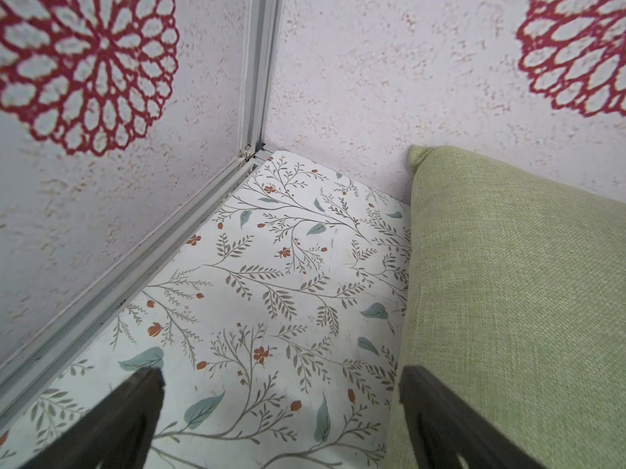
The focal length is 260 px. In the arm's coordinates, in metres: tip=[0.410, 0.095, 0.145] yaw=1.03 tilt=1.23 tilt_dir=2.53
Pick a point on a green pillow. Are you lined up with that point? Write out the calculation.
Green pillow: at (541, 303)
Spot straight below the gripper: (255, 438)
Error right in the picture ≈ 0.171 m
Error up in the picture ≈ 0.056 m
Picture right, in the arm's axes = (cos(yaw), sin(yaw)) = (cos(1.03), sin(1.03)) = (0.515, 0.857)
Picture up, in the arm's axes = (-sin(yaw), cos(yaw)) = (-0.857, 0.515)
Move = error right × picture right + error up × picture up = 0.171 × (0.515, 0.857) + 0.056 × (-0.857, 0.515) = (0.040, 0.175) m
Goal = tip + move = (0.410, 0.095) + (0.040, 0.175) = (0.450, 0.270) m
Distance to move = √(0.040² + 0.175²) = 0.180 m
Lined up (within 0.02 m)? 0.180 ≥ 0.02, so no
